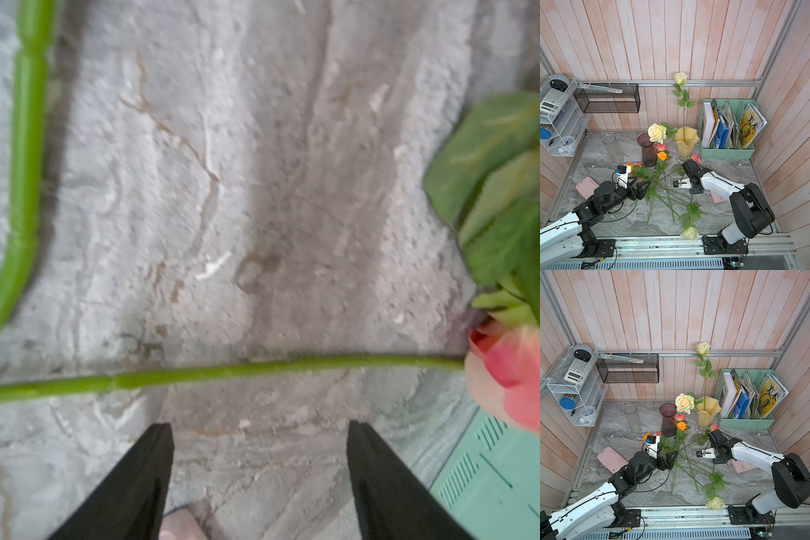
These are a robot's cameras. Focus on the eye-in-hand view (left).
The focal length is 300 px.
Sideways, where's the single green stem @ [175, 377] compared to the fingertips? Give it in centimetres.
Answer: left 3.3 centimetres
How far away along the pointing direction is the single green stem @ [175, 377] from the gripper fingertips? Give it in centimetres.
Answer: 1.9 centimetres
